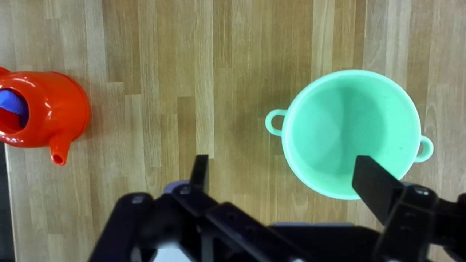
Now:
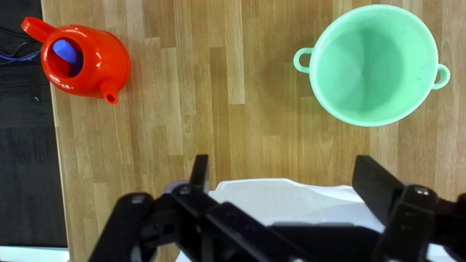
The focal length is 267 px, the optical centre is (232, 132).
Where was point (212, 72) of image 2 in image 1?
[179, 123]
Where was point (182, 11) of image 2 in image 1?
[148, 56]
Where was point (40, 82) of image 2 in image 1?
hidden
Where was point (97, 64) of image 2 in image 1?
[47, 115]
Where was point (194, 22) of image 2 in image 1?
[161, 68]
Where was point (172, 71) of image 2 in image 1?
[136, 119]
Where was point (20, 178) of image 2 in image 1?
out of view
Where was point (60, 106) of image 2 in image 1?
[14, 149]
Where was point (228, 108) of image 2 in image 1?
hidden
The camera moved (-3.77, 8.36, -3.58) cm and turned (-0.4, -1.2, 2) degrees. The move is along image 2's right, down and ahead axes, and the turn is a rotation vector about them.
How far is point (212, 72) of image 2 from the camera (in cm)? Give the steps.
Same point in image 1: (179, 123)
Lens distortion: small
With the camera's turn undone = (179, 123) rotated by (0.4, 1.2, -2) degrees = (184, 123)
Disparity in y = 123 - 72 = 51 px
Pixels from centre = 123 - 132 = -9 px
Depth = (focal length * move down - pixels from centre * move ahead) / disparity = (267 * 8.36 - (-9) * (-3.58)) / 51 = (2232.12 - 32.22) / 51 = 2199.9 / 51 = 43.1 cm
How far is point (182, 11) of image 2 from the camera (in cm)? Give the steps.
Same point in image 1: (148, 56)
Lens distortion: small
With the camera's turn undone = (148, 56) rotated by (0.4, 1.2, -2) degrees = (151, 57)
Disparity in y = 57 - 11 = 46 px
Pixels from centre = 57 - 132 = -75 px
Depth = (focal length * move down - pixels from centre * move ahead) / disparity = (267 * 8.36 - (-75) * (-3.58)) / 46 = (2232.12 - 268.5) / 46 = 1963.62 / 46 = 42.7 cm
